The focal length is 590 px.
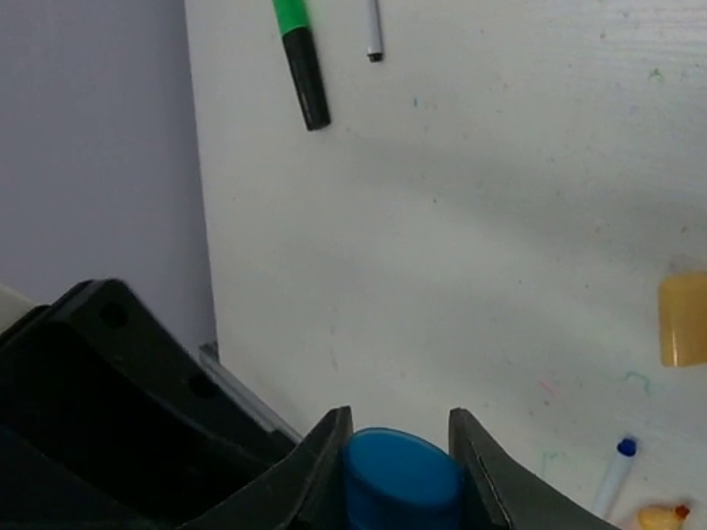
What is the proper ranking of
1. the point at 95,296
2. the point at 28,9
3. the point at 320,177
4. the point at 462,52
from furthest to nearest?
the point at 28,9, the point at 320,177, the point at 462,52, the point at 95,296

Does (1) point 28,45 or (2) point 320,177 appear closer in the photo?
(2) point 320,177

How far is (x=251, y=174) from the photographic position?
58.0 centimetres

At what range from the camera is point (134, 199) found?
0.694 m

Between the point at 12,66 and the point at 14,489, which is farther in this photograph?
the point at 12,66

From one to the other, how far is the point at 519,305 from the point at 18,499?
26.5cm

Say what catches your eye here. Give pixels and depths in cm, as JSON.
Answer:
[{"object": "green-capped black marker", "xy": [300, 57], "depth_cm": 44.7}, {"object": "held blue cap", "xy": [401, 498], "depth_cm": 11.4}]

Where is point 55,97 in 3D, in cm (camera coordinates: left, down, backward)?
(29.7, -16.8, -61.9)

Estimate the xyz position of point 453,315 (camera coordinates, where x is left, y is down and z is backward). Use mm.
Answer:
(-67, 34, -385)

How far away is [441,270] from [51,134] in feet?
1.498

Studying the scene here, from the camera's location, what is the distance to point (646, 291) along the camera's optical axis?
0.885ft

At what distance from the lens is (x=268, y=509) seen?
84 mm

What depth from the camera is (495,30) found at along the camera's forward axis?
0.314 meters

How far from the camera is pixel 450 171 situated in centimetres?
36.1

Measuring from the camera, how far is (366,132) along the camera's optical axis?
0.421 metres

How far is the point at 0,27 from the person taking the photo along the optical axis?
578mm

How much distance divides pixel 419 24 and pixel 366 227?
0.490 feet

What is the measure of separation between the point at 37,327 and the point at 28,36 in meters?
0.533
